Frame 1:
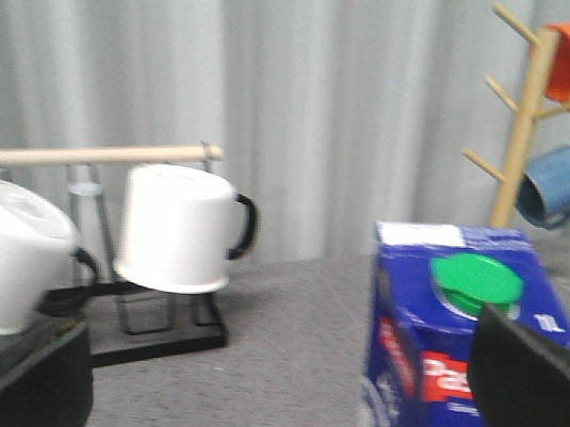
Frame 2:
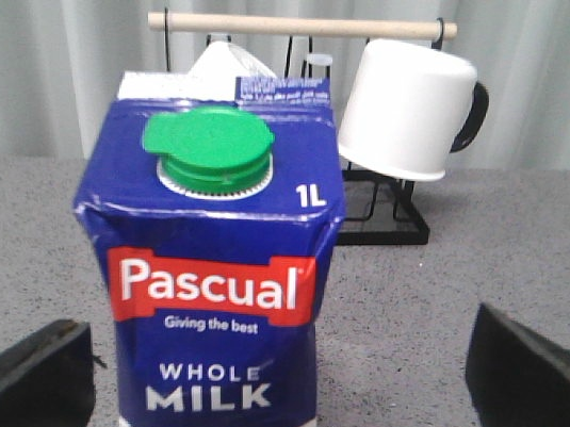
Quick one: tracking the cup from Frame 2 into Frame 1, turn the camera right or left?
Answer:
Left.
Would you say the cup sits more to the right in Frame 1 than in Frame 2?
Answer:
No.
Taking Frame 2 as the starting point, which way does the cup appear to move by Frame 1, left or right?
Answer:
Left.
